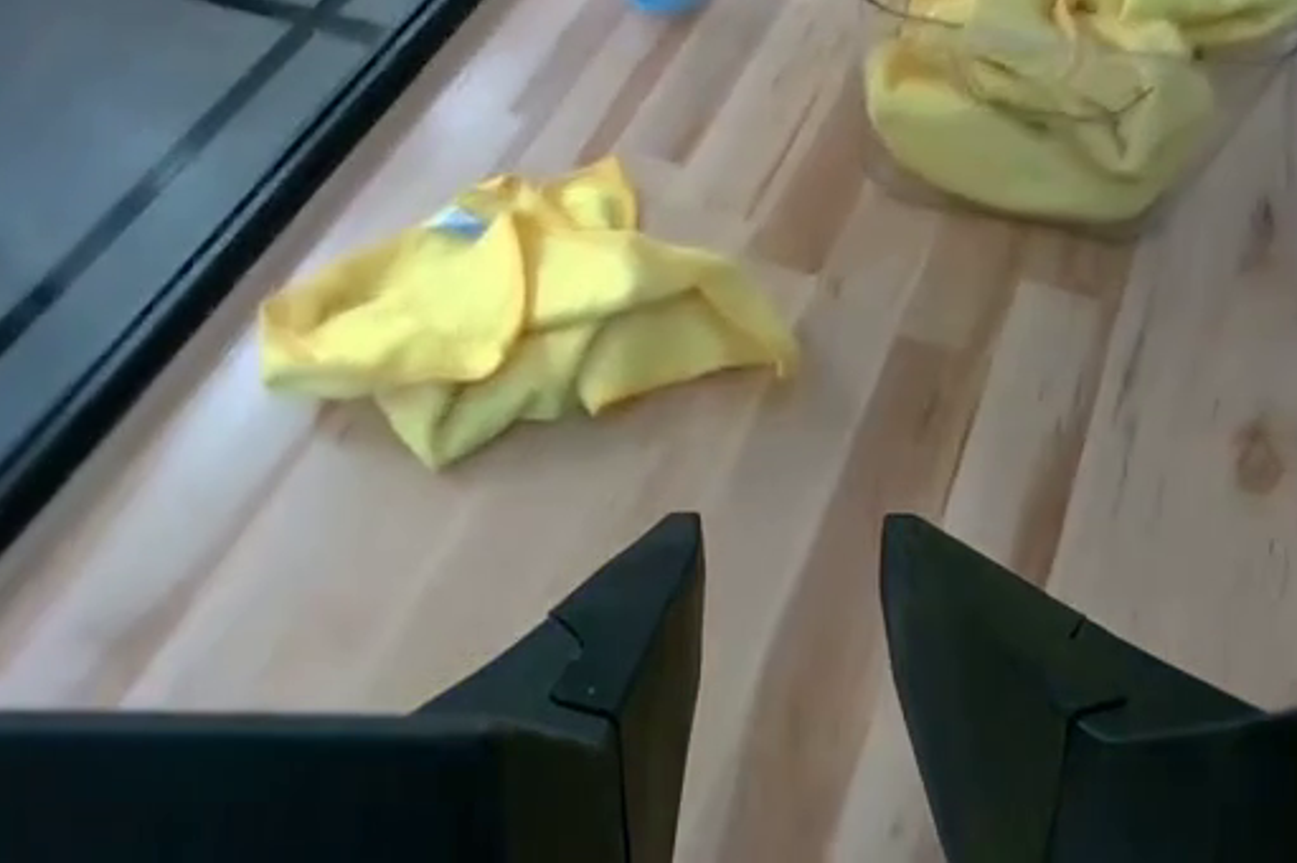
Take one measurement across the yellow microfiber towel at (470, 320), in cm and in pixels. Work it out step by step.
Physical size ≈ 20.1 cm
Opposite edges: (266, 374), (717, 256)
Apparent size = √((717 − 266)² + (374 − 256)²) = 466 px
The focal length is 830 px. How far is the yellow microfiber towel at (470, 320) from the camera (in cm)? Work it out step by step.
Distance from the camera = focal length × physical size ÷ apparent size = 830 × 20.1 ÷ 466 = 35.8 cm
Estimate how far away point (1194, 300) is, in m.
0.366
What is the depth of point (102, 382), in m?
0.380
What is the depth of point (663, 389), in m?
0.364
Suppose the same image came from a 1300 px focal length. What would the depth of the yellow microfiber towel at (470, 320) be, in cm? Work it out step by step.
Distance from the camera = focal length × physical size ÷ apparent size = 1300 × 20.1 ÷ 466 = 56.1 cm
